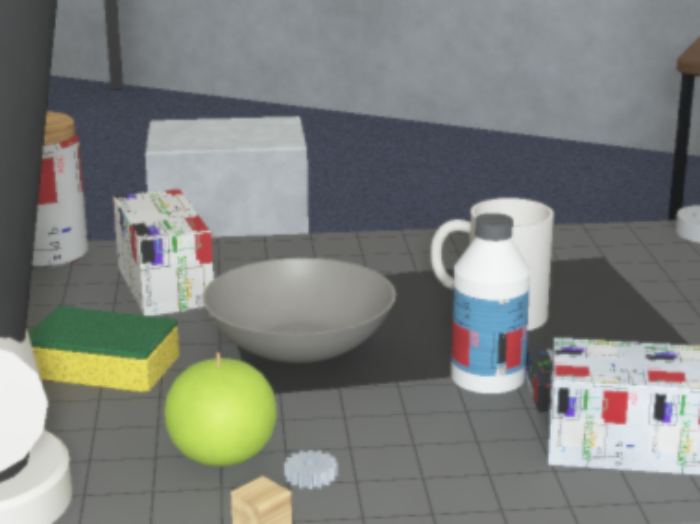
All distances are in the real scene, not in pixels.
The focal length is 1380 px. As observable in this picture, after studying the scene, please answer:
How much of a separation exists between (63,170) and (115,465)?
41.5cm

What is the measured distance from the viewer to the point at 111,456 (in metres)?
1.032

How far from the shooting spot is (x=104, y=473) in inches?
39.74

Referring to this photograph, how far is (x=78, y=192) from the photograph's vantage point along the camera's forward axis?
1367mm

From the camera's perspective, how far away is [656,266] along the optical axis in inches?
54.10

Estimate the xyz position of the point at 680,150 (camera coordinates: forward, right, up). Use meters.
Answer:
(2.895, 0.693, 0.234)

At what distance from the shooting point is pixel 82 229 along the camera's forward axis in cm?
138.3

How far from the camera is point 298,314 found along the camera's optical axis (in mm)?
1252

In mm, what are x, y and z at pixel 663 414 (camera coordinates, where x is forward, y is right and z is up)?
(989, 226, -110)

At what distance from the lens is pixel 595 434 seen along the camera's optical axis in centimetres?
100.3

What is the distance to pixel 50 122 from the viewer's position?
134.6 centimetres

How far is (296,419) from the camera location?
108.4 centimetres

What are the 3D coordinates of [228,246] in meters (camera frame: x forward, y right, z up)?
(1.428, -0.126, 0.016)
